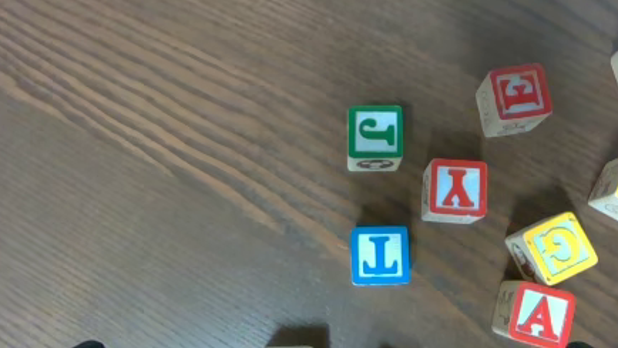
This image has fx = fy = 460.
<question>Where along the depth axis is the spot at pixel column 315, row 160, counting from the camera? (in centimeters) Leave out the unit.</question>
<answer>28.4</answer>
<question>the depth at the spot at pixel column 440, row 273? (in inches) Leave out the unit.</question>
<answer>10.3</answer>
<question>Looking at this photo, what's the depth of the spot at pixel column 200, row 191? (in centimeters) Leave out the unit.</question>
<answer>28.6</answer>
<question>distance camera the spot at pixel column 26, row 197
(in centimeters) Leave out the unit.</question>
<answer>29.5</answer>
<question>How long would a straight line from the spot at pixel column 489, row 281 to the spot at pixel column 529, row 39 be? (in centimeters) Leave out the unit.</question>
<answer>15.3</answer>
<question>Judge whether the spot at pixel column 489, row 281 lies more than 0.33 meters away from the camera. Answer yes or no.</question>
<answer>No</answer>
